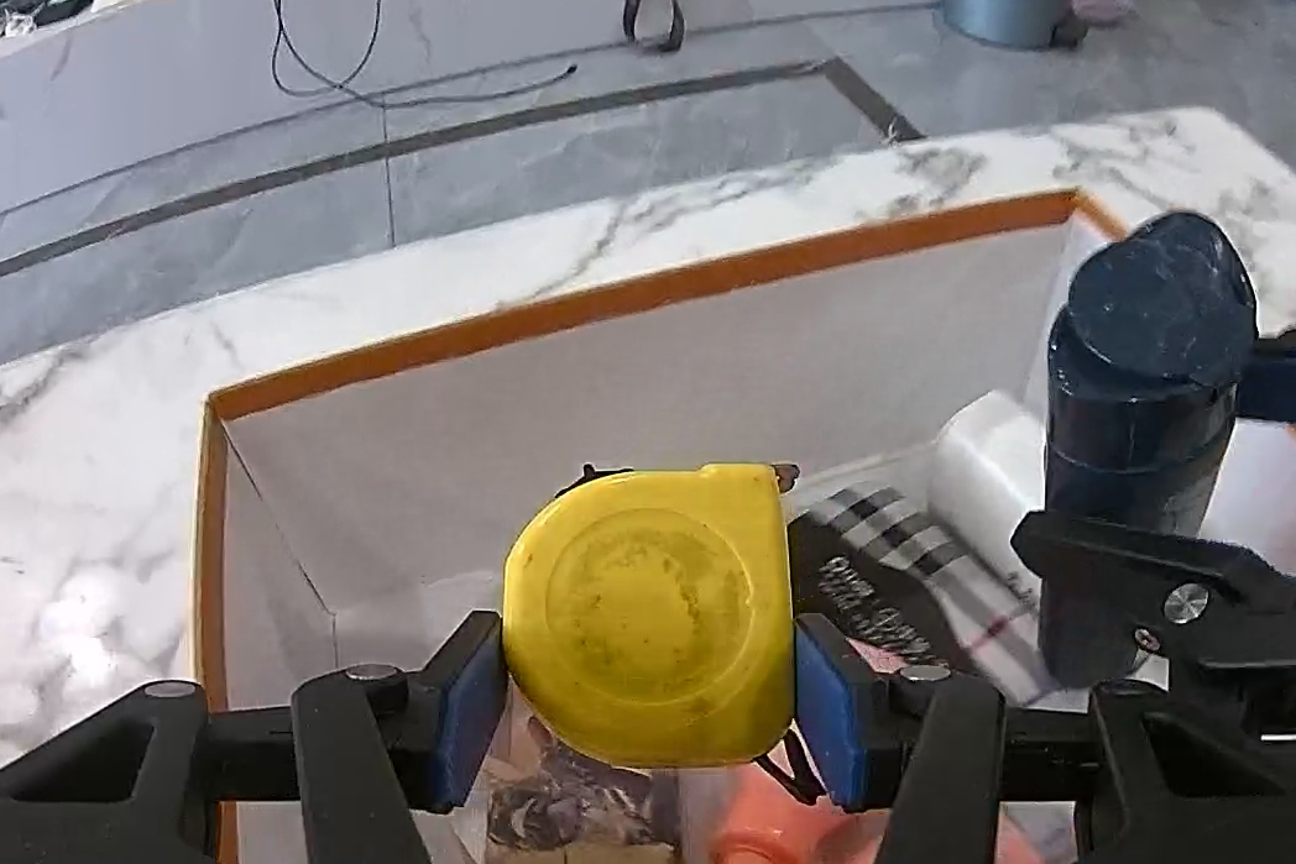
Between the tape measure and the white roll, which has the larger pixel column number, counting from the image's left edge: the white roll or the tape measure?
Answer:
The white roll
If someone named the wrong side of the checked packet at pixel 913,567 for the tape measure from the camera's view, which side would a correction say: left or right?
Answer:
Left
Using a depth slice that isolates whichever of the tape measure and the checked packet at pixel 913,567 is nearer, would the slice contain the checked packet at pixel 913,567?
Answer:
No
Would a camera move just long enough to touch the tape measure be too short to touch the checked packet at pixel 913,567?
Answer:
Yes
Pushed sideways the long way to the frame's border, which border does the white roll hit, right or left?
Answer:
Left
